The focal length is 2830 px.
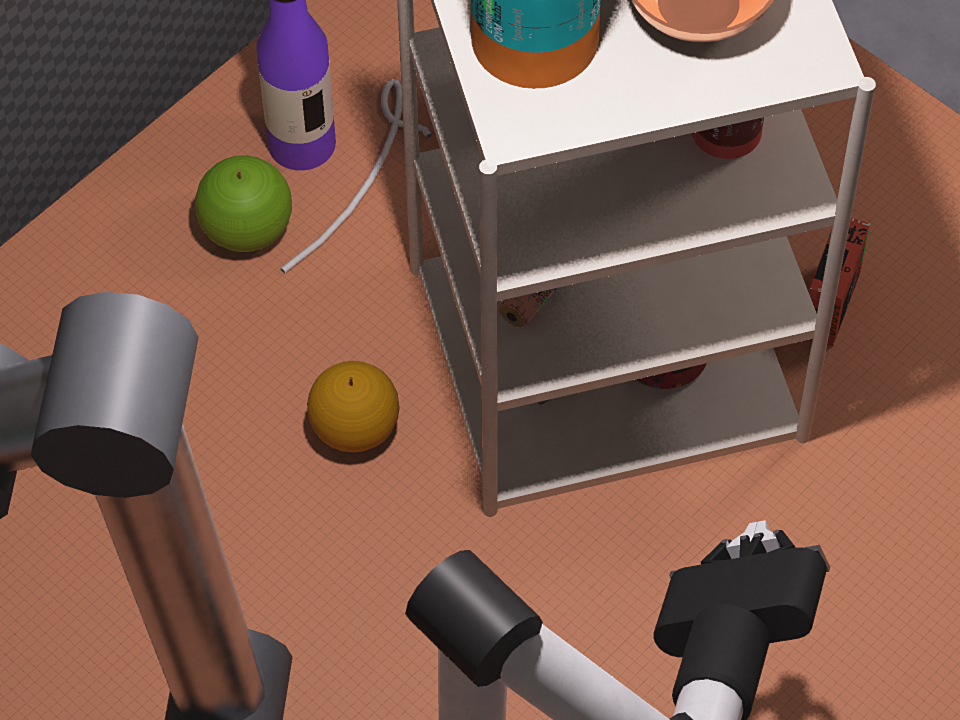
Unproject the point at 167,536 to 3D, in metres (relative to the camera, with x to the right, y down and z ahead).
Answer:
(-0.191, 0.108, 1.727)

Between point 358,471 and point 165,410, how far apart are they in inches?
28.02

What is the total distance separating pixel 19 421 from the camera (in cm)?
165.2

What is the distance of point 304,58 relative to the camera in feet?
7.712

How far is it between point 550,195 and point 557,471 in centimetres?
31.7

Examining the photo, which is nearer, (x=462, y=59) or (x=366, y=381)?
(x=462, y=59)

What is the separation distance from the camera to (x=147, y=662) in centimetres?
222.7

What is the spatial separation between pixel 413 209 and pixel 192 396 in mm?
242

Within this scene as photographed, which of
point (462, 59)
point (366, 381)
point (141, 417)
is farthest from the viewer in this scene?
point (366, 381)

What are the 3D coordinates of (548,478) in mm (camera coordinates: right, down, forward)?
(56, 96, 2298)

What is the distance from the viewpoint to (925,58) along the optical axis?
11.615ft

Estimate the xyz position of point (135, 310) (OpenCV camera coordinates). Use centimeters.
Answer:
(-19.8, -2.8, 162.5)

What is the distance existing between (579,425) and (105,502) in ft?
2.281

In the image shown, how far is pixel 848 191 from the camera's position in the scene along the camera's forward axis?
6.629 feet

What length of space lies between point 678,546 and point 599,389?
153 mm

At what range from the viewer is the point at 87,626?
224.4 centimetres

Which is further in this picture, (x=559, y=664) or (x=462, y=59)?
(x=462, y=59)

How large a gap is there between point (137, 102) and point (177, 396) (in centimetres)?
113.5

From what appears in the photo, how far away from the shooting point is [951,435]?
2331 mm

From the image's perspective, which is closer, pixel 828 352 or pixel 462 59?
pixel 462 59

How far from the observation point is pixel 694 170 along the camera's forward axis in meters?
2.076

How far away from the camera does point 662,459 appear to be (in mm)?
2306

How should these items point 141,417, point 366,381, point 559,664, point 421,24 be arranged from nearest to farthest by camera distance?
point 141,417, point 559,664, point 366,381, point 421,24
